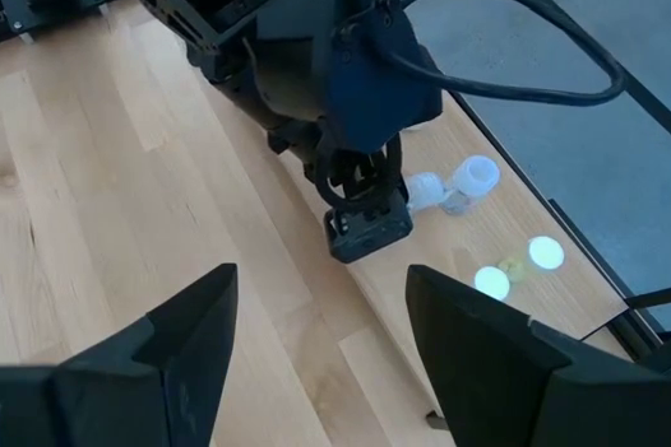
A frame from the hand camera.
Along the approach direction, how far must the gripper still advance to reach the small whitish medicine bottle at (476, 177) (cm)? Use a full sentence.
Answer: Moving straight along its axis, the tool tip reaches the level of the small whitish medicine bottle at (476, 177) after 23.7 cm.
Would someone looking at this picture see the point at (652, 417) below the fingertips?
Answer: Yes.
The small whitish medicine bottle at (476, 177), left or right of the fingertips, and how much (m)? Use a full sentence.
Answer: Lining my fingers up with the small whitish medicine bottle at (476, 177) takes a sideways move of 0.156 m to the right.
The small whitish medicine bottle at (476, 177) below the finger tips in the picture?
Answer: No.
